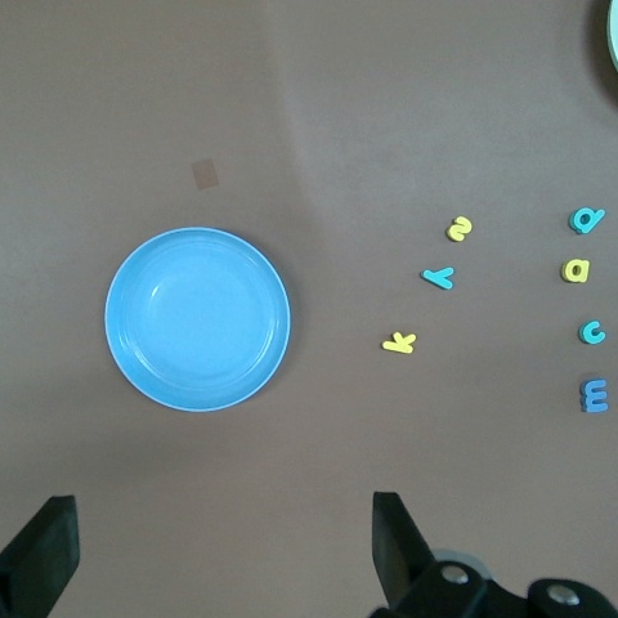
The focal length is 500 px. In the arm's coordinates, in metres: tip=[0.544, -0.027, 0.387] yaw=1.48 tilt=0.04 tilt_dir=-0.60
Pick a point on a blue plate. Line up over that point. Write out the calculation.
Blue plate: pixel (196, 301)
Where the gripper would land: (256, 327)
Error right in the picture ≈ -0.066 m
Error up in the picture ≈ 0.030 m
Picture right, in the arm's axes = (cos(yaw), sin(yaw)) = (cos(1.48), sin(1.48)) = (0.091, 0.996)
Picture up, in the arm's axes = (-sin(yaw), cos(yaw)) = (-0.996, 0.091)
Move = error right × picture right + error up × picture up = -0.066 × (0.091, 0.996) + 0.030 × (-0.996, 0.091) = (-0.036, -0.063) m
New position = tip + move = (0.544, -0.027) + (-0.036, -0.063) = (0.508, -0.090) m
Distance to move = √((-0.036)² + (-0.063)²) = 0.073 m
Lined up to begin with (within 0.02 m)? 0.073 ≥ 0.02, so no
